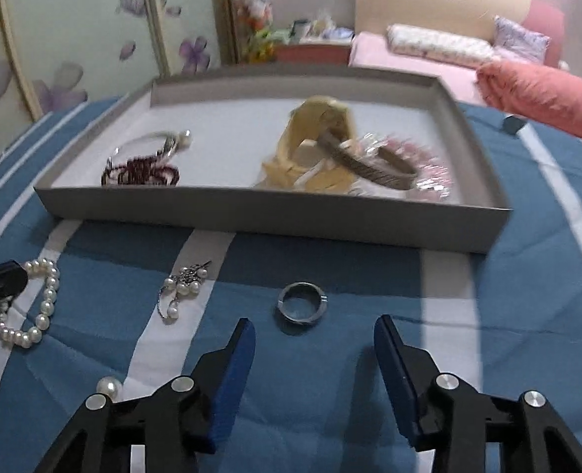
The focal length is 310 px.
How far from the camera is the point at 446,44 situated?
123.8cm

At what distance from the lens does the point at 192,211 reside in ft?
0.53

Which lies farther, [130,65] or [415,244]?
[130,65]

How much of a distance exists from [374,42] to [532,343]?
1829mm

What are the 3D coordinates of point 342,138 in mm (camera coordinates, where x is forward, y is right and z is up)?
(181, 31, 60)

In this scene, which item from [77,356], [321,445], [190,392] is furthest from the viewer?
[77,356]

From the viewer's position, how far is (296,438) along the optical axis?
0.10 m

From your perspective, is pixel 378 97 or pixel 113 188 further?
pixel 378 97

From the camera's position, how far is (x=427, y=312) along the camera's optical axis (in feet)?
0.42

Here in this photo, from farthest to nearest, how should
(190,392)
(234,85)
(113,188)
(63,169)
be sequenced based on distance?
(234,85), (63,169), (113,188), (190,392)

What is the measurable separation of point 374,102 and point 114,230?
251 mm

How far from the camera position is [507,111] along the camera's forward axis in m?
0.81

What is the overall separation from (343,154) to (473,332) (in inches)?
4.26

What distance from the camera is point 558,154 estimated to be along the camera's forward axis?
216 millimetres

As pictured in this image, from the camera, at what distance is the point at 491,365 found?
105mm

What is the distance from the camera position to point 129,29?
0.99 m

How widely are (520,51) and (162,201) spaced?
7.028ft

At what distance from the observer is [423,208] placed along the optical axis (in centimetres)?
12.9

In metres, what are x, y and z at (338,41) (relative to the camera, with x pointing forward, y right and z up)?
(1.491, 0.251, 1.119)

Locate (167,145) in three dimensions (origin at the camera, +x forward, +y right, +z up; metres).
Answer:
(0.241, -0.107, 0.078)

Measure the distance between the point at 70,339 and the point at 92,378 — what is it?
31 mm

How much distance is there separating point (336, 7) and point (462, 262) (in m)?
2.09

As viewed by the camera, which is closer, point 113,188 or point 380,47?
point 113,188
